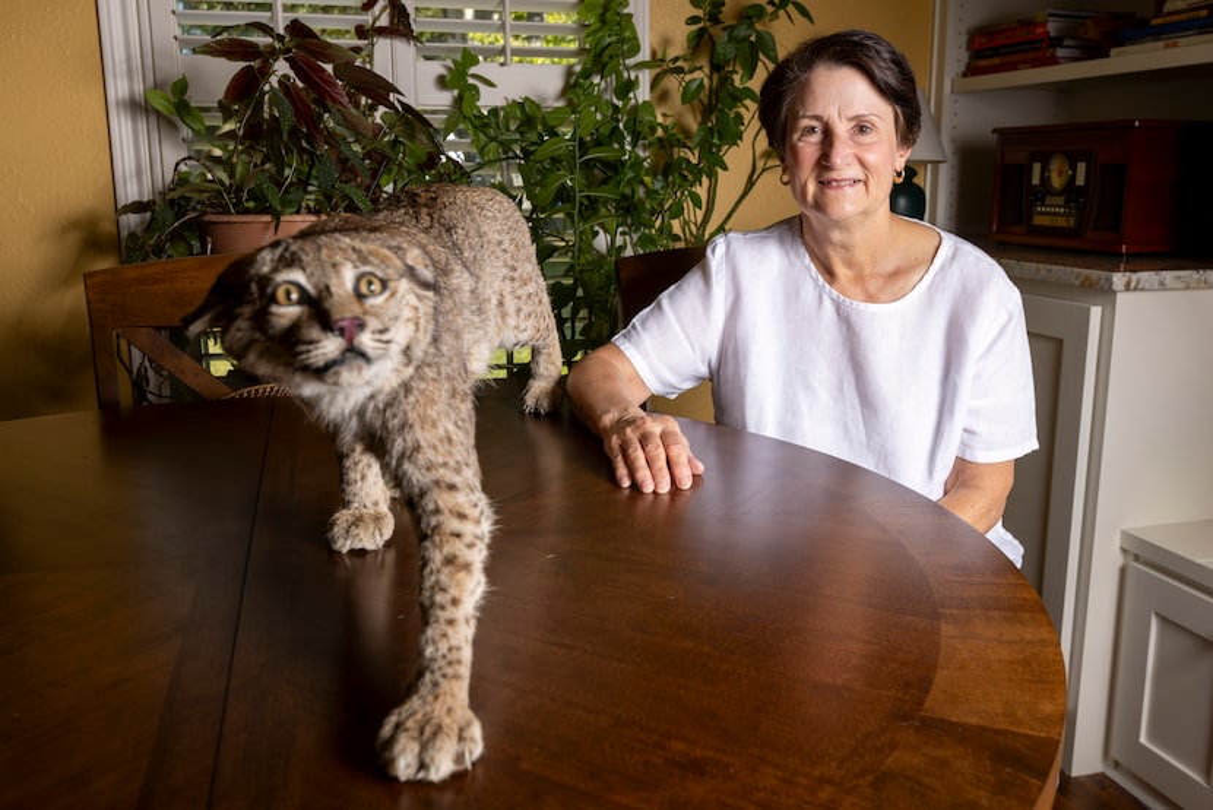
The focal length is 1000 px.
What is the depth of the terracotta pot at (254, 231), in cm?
236.7
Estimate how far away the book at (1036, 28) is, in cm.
290.2
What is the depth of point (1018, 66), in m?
3.085
